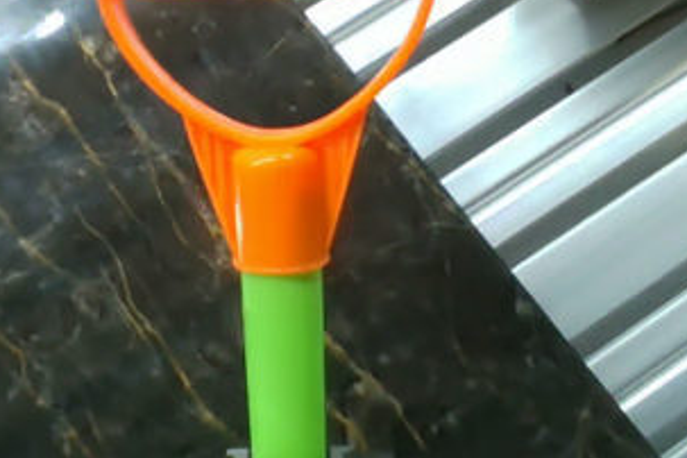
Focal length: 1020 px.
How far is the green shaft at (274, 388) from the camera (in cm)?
15.0
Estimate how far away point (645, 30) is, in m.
0.379
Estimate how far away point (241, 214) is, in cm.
14.9
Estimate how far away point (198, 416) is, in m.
0.341
